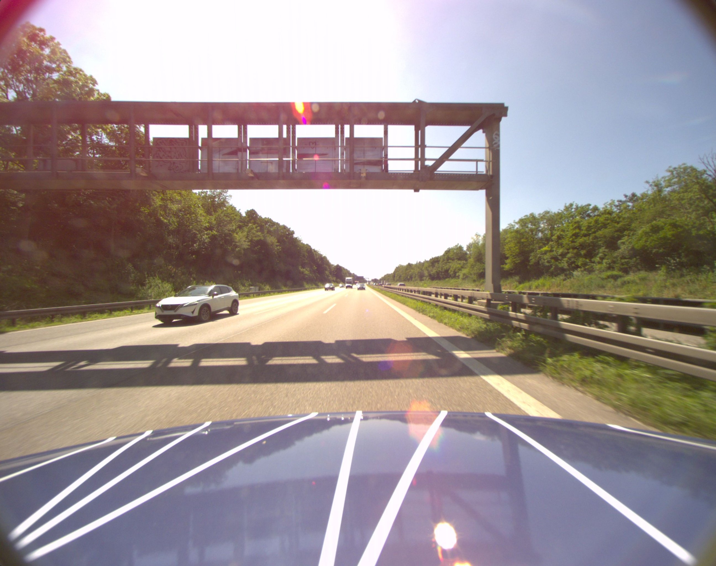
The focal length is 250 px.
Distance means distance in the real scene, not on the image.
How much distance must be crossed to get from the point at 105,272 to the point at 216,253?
16.2 meters

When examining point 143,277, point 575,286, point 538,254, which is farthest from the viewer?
point 538,254

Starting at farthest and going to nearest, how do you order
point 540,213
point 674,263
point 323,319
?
point 540,213 > point 674,263 > point 323,319

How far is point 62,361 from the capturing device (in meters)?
5.94

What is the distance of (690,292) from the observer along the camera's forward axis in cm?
2022

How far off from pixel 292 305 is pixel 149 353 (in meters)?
13.1

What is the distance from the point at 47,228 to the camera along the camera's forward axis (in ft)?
70.6

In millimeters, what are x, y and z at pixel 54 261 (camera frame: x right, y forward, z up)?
(-22369, 18416, 1759)

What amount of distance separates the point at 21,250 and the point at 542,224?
204 feet

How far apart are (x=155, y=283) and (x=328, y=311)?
18566mm

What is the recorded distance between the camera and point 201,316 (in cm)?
1078

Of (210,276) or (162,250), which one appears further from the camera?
(210,276)

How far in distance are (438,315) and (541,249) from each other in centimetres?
4196

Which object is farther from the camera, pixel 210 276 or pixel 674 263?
pixel 210 276

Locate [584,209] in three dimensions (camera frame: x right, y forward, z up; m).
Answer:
(41.45, 46.34, 14.00)

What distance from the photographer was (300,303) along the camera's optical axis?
21.4m

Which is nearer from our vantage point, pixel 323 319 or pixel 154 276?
pixel 323 319

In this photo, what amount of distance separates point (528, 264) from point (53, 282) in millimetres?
61780

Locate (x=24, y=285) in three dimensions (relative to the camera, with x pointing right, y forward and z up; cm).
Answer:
(-1972, 1481, 4)

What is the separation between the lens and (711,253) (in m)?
22.0

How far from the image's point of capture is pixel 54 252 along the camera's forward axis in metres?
19.8

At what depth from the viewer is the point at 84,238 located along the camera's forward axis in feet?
83.5

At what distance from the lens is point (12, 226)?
57.5ft
